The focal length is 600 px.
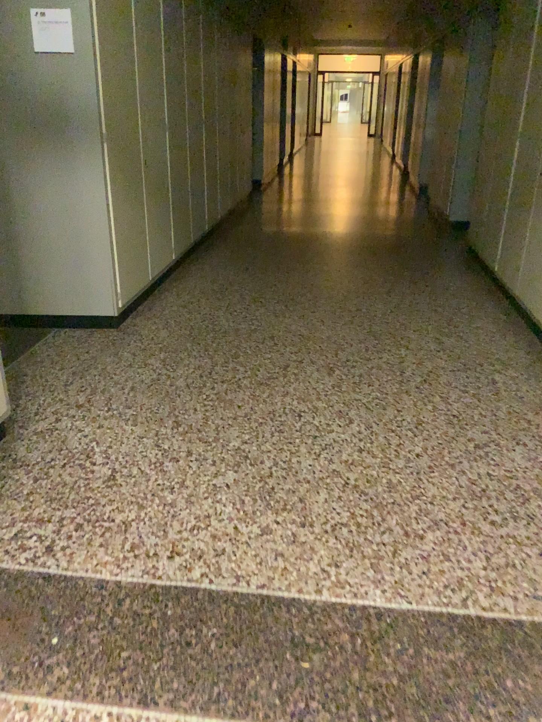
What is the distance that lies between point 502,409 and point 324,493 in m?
1.13

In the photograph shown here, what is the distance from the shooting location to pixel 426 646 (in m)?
1.64

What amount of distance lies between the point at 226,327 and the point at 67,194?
1238mm

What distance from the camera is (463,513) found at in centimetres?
217

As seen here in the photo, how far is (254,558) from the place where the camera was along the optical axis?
76.6 inches

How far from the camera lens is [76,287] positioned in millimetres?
3717

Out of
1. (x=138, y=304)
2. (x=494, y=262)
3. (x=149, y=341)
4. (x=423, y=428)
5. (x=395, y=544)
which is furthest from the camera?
(x=494, y=262)

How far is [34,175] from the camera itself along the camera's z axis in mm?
3449

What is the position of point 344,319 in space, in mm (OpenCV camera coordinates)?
(506, -234, 4074)

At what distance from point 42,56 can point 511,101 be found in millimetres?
3261

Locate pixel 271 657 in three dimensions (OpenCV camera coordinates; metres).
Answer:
(0.00, 0.81, 1.60)

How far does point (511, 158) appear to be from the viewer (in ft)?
14.3

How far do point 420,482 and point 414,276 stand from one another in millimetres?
2954

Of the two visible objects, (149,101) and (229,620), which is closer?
(229,620)

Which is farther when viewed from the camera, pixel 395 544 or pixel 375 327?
pixel 375 327

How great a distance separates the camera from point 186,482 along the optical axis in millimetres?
2328

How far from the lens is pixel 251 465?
2.44 meters

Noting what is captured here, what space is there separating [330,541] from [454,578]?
408 millimetres

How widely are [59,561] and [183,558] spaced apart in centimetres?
39

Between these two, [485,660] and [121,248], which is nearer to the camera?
[485,660]

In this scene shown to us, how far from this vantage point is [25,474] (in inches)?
93.0

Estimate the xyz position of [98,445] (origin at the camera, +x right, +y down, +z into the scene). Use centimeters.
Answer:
(-73, 39, 255)

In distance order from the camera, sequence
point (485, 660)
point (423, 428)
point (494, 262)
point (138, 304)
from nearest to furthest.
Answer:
point (485, 660), point (423, 428), point (138, 304), point (494, 262)
